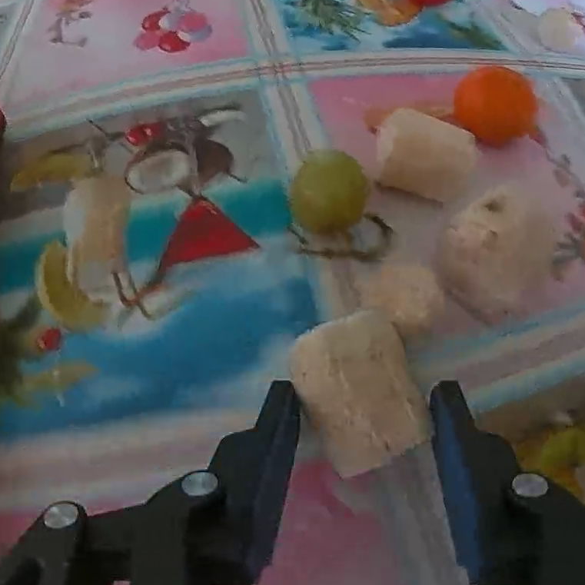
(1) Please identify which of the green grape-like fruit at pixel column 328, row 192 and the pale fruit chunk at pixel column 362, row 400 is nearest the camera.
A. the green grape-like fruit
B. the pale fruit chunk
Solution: B. the pale fruit chunk
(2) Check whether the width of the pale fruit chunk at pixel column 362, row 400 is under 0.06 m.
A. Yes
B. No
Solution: A. Yes
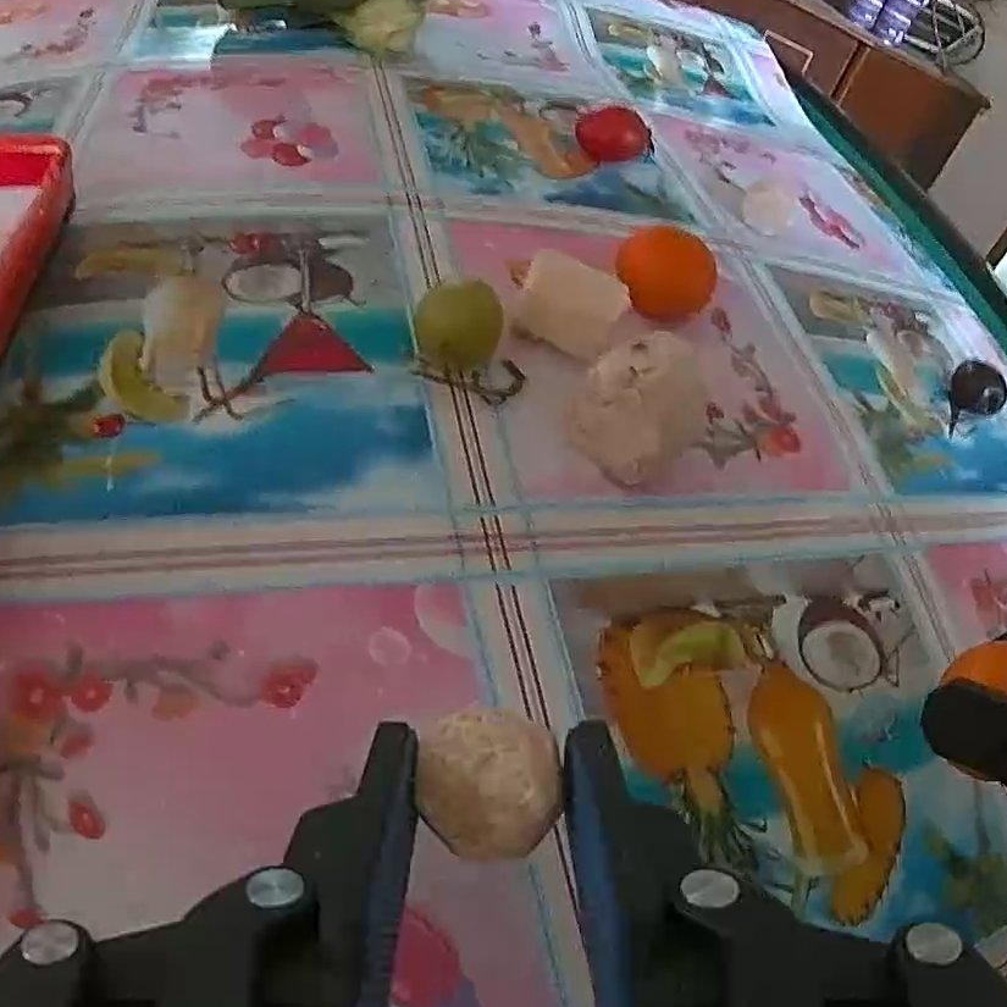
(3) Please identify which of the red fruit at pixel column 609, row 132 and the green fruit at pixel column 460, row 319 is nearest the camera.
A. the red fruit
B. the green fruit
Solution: B. the green fruit
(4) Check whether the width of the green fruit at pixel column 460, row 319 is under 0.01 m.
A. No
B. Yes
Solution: A. No
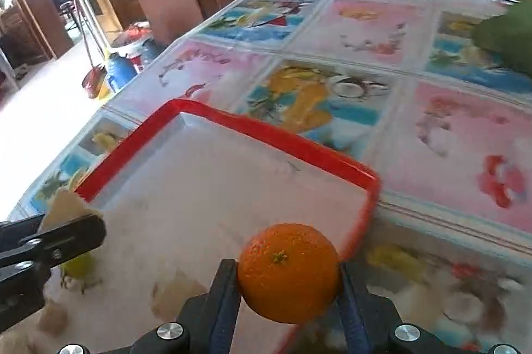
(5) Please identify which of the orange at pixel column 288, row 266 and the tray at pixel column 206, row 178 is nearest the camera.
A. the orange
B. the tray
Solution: A. the orange
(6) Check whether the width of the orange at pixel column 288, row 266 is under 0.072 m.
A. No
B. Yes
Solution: B. Yes
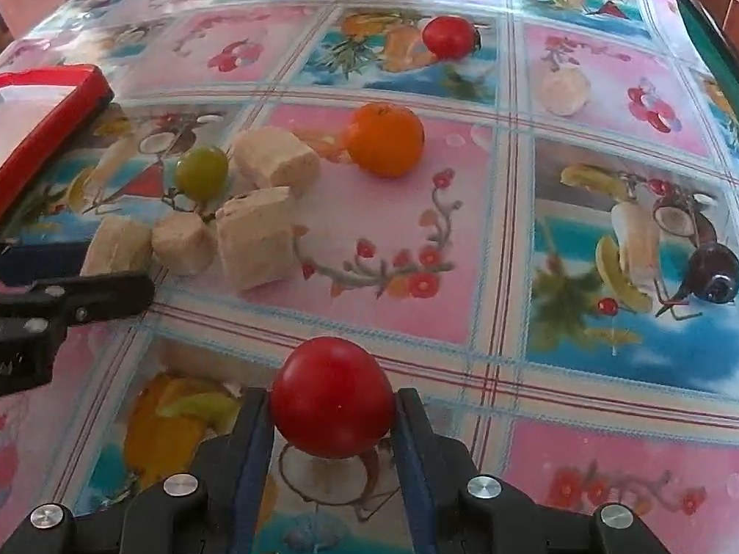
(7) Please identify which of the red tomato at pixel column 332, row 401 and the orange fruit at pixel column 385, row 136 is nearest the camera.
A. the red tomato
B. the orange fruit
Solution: A. the red tomato
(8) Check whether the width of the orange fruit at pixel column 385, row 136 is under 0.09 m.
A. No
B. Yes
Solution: B. Yes
